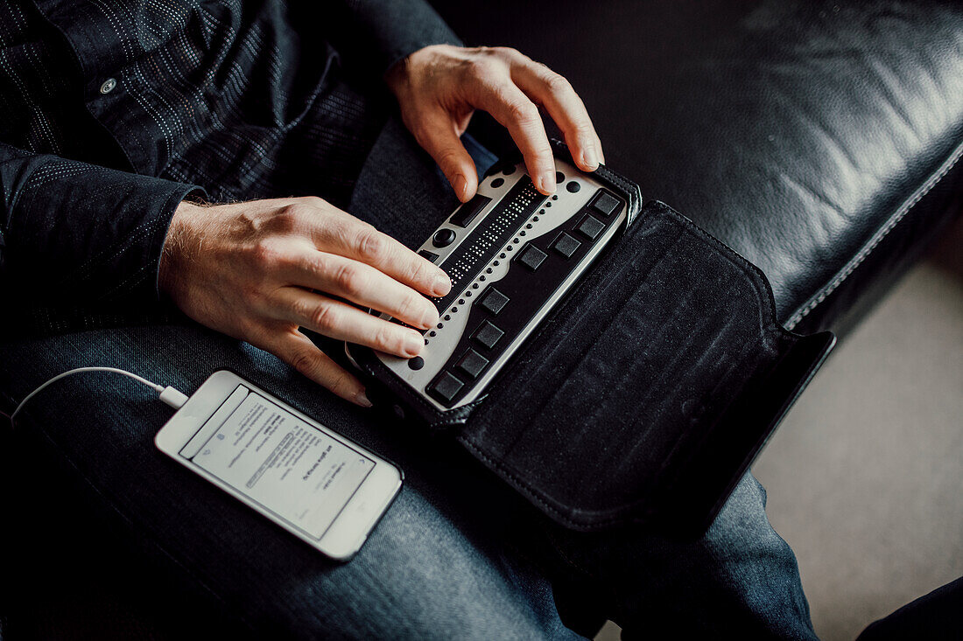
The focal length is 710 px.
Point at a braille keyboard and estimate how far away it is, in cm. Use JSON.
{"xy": [504, 275], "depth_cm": 37.5}
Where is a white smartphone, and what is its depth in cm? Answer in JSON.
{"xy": [281, 464], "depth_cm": 35.0}
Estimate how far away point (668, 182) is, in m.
0.449
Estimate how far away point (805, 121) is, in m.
0.457
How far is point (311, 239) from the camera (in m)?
0.369
